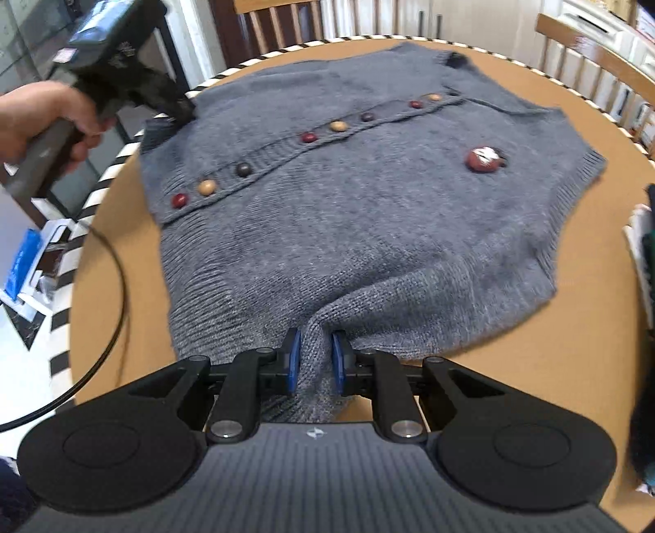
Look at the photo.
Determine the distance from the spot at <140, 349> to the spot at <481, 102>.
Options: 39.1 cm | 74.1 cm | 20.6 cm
39.1 cm
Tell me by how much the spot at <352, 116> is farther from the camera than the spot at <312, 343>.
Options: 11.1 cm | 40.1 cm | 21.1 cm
11.1 cm
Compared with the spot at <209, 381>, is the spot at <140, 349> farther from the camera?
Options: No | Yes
Yes
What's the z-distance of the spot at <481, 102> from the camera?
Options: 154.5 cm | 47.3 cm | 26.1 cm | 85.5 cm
26.1 cm
